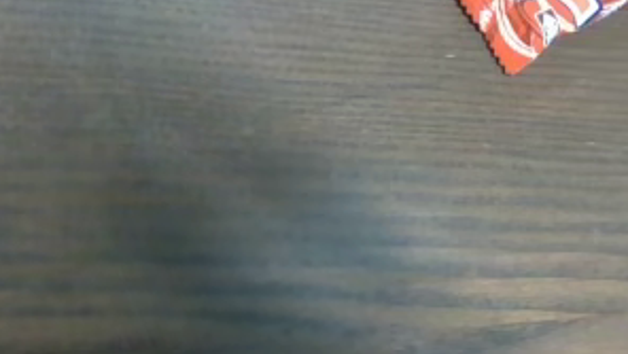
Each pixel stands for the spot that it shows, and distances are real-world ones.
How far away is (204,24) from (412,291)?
0.361 ft

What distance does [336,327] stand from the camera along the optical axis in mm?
192

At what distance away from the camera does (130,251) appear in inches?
7.62

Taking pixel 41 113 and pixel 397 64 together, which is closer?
pixel 41 113

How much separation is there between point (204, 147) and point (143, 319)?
0.054m

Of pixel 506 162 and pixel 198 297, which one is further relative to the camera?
pixel 506 162

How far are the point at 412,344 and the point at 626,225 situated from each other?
0.291 feet

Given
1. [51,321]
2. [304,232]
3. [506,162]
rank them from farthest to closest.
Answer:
[506,162], [304,232], [51,321]

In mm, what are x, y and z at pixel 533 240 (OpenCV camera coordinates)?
(71, 20, 214)

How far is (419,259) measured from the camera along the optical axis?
0.205 metres

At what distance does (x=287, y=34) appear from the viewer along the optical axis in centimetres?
23.6

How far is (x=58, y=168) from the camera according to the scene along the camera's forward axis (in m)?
0.201

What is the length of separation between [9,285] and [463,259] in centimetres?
12.5

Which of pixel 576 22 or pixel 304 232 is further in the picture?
pixel 576 22

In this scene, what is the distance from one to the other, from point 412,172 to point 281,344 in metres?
0.069

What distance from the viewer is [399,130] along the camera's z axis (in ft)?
0.739

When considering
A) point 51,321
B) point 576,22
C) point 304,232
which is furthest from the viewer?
point 576,22

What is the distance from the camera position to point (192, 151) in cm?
21.0

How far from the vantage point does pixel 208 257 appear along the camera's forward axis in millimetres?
196

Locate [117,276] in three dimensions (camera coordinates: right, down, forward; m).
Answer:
(-0.051, 0.027, 0.190)

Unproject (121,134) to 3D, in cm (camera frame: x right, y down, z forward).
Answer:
(-5.5, -1.2, 20.9)

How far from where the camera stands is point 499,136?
231mm

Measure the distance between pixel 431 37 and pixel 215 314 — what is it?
4.93 inches
